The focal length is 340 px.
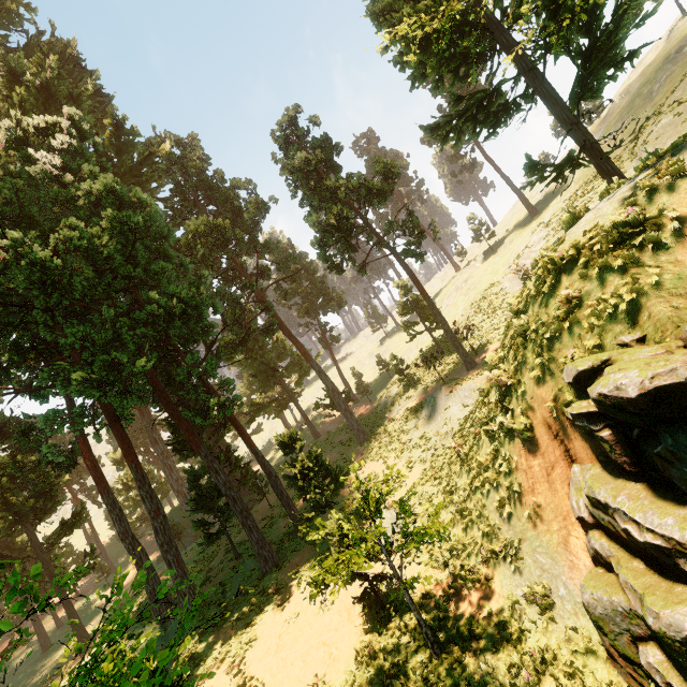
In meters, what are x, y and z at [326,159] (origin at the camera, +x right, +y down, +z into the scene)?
(-1.24, -13.72, 25.59)

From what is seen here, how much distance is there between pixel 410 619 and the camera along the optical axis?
35.5 ft

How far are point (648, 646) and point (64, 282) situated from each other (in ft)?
75.9

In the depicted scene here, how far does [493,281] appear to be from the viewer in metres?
37.3

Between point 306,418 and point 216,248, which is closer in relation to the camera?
point 216,248

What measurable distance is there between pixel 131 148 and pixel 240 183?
974 cm

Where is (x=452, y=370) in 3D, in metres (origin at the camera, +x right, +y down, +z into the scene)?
(9.39, 2.36, 29.61)

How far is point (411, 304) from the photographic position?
3538cm

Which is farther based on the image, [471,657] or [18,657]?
[18,657]

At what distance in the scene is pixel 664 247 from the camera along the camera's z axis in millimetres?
6516

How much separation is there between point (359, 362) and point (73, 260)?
54520mm

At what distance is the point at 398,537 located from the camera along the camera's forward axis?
48.7 feet

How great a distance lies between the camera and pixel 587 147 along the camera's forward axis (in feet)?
55.1

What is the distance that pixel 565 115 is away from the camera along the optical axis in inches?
666

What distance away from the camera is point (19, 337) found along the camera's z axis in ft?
60.5

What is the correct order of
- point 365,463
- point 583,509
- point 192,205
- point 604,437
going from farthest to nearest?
point 192,205, point 365,463, point 583,509, point 604,437

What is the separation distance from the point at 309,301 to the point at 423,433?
26.8 meters

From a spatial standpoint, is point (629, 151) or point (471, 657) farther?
point (629, 151)

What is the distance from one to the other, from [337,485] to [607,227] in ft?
49.7

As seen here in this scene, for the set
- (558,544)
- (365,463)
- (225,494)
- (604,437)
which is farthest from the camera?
(365,463)

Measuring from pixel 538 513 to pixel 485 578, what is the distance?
300 centimetres

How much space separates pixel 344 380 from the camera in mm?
45688

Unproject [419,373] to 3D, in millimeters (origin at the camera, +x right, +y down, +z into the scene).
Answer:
(7518, 2933, 34125)
